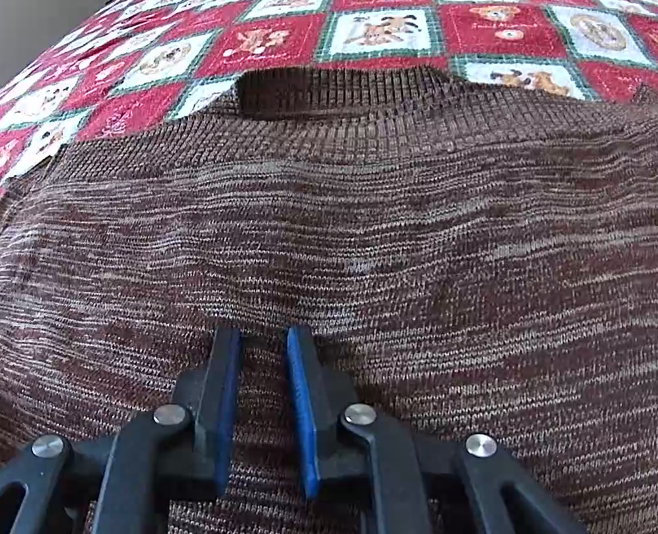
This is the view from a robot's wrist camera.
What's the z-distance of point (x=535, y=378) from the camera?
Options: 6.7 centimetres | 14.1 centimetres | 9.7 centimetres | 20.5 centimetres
9.7 centimetres
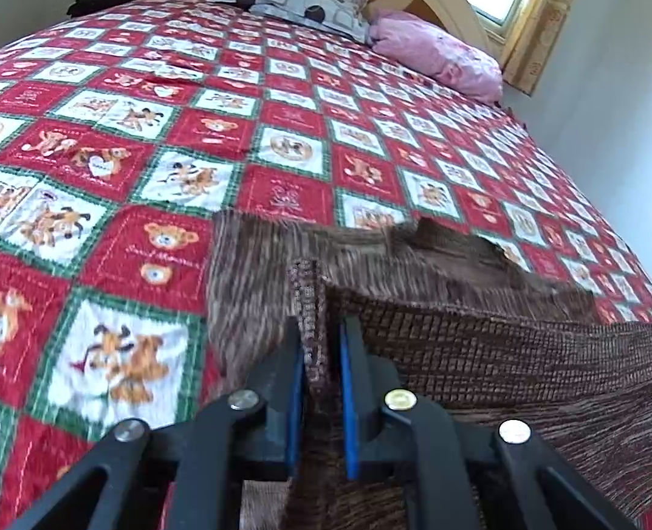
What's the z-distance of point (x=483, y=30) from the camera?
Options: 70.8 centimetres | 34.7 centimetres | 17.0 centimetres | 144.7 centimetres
144.7 centimetres
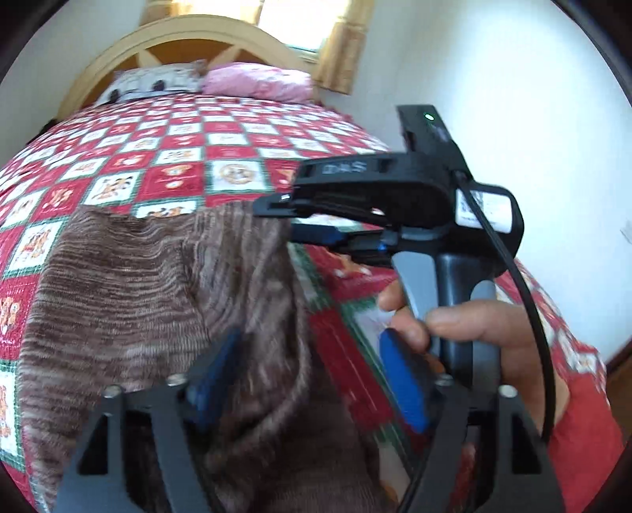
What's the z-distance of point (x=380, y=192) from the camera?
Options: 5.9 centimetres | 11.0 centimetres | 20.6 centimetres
11.0 centimetres
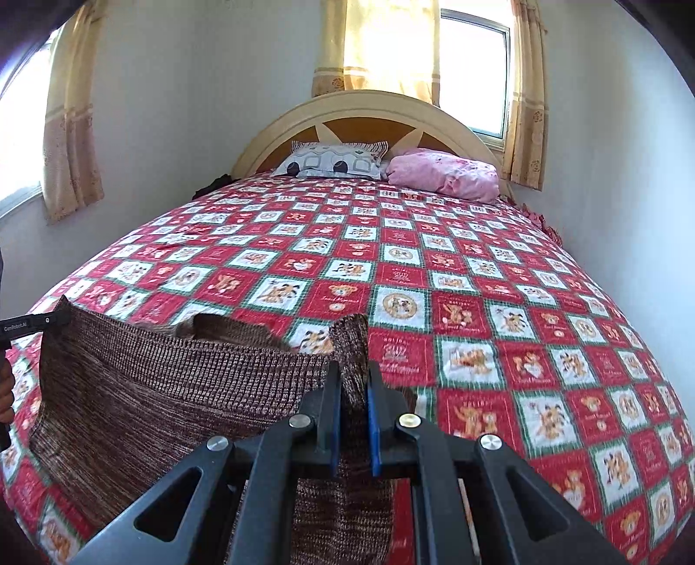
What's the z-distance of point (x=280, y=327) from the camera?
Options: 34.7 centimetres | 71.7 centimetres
34.7 centimetres
